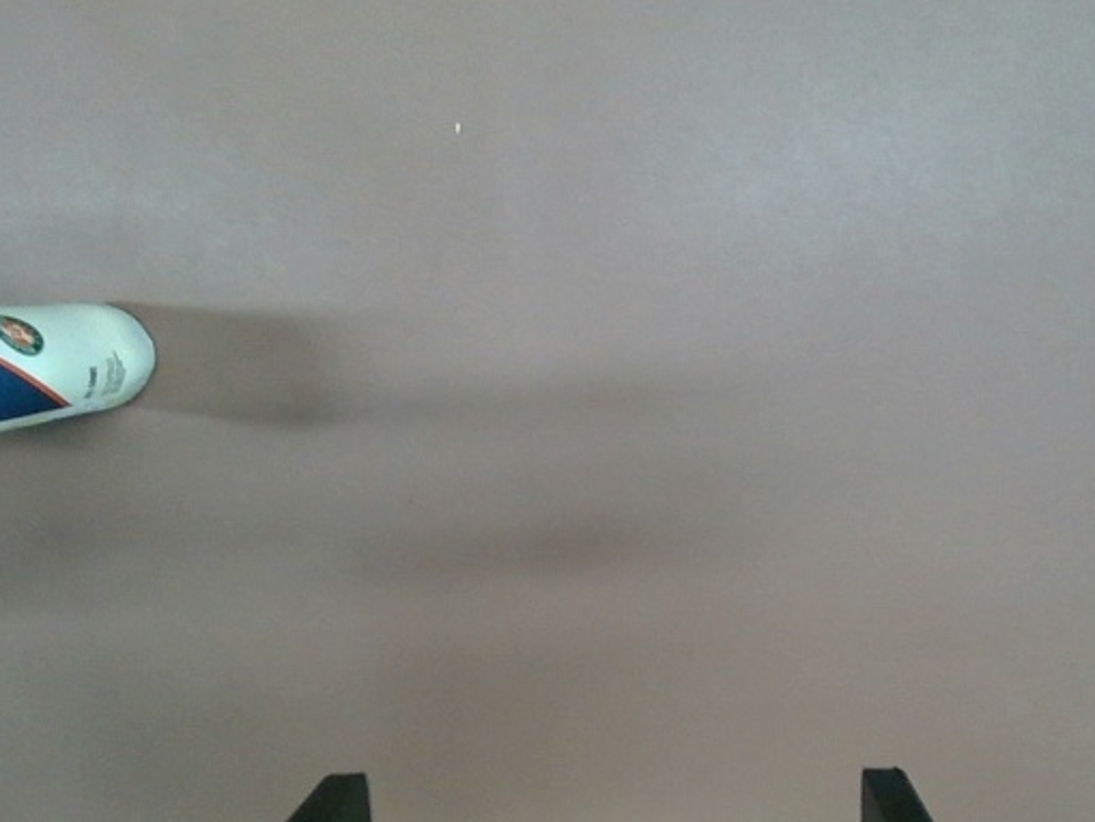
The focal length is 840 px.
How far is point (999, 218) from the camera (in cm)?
54.6
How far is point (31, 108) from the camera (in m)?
0.550
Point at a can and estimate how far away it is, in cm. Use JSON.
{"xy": [57, 366], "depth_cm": 48.7}
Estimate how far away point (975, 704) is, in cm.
63.5
